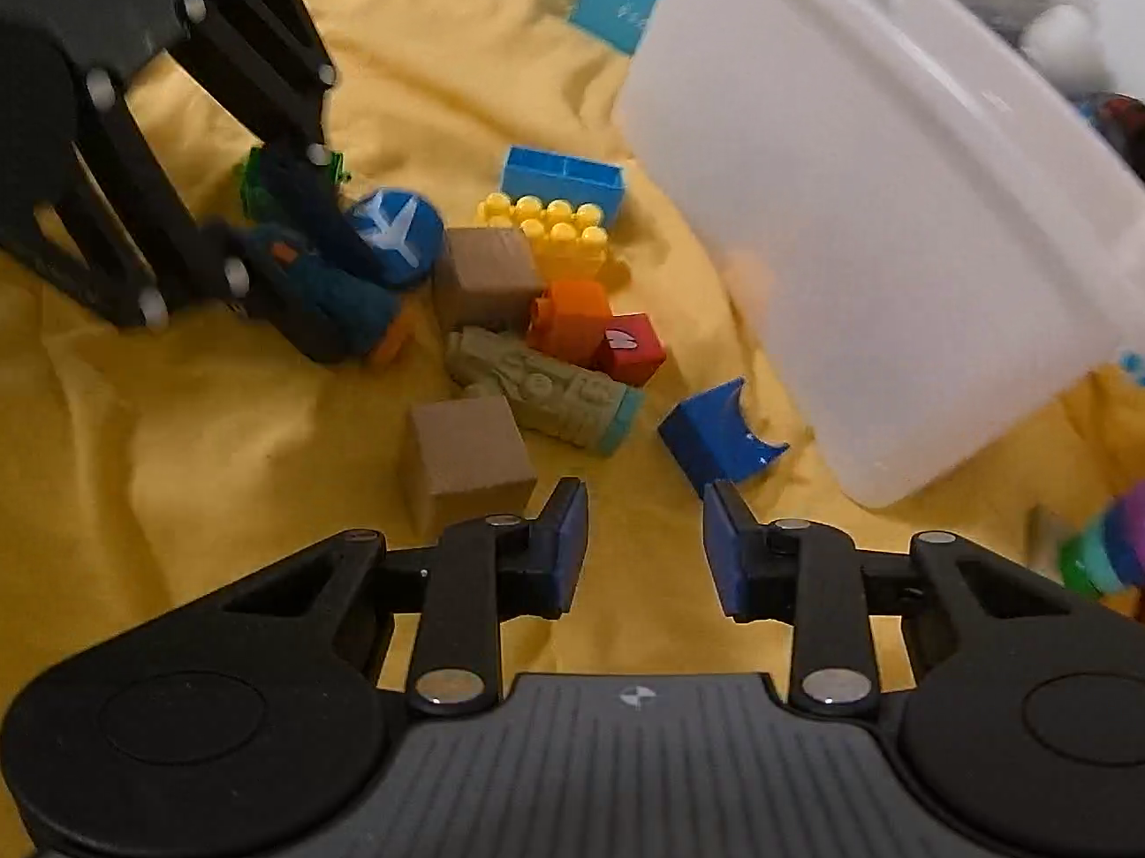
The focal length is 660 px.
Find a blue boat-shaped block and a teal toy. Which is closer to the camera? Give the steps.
Blue boat-shaped block: at (718, 436), depth ≈ 22.1 cm
Teal toy: at (338, 312), depth ≈ 18.3 cm
Comparison: 18.3 < 22.1
Answer: teal toy
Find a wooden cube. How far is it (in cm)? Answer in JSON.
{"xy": [466, 462], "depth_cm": 16.4}
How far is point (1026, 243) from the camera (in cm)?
16.8
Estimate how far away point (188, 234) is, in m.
0.132
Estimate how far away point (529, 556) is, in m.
0.098
